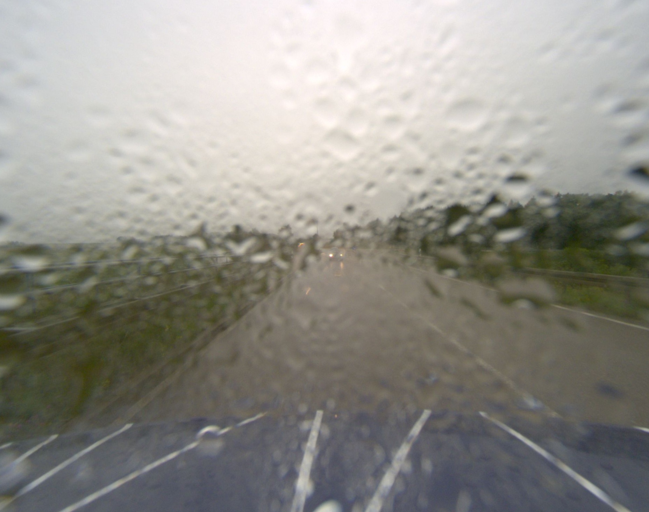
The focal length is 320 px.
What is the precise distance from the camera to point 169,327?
632 centimetres

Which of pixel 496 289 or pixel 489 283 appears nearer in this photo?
pixel 496 289

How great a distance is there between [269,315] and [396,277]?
34.9 feet

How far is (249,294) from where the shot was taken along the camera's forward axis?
9.95m

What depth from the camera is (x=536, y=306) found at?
8628 mm

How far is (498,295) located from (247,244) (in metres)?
64.5

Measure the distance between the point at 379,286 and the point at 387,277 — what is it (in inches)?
141

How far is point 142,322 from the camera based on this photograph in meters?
4.84

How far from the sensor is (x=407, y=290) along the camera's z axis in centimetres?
1207

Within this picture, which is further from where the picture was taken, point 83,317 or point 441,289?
point 441,289

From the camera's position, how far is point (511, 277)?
37.4ft

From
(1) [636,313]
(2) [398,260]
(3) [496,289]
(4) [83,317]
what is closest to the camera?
(1) [636,313]

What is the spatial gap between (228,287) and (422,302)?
5629mm

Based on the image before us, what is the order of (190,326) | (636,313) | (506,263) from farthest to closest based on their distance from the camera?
1. (506,263)
2. (636,313)
3. (190,326)

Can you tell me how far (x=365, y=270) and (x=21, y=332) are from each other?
17.8 meters

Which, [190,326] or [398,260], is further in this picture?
[398,260]

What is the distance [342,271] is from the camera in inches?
867

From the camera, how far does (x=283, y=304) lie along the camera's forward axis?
9.66 m

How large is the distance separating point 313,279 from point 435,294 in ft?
26.6

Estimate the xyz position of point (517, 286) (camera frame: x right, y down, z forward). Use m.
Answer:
(6.73, 1.04, 11.24)

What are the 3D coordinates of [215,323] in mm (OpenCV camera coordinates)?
(-2263, 1406, 6611)

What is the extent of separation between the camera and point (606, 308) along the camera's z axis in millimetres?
7495

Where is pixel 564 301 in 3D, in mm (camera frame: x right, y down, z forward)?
(6383, 1215, 8592)
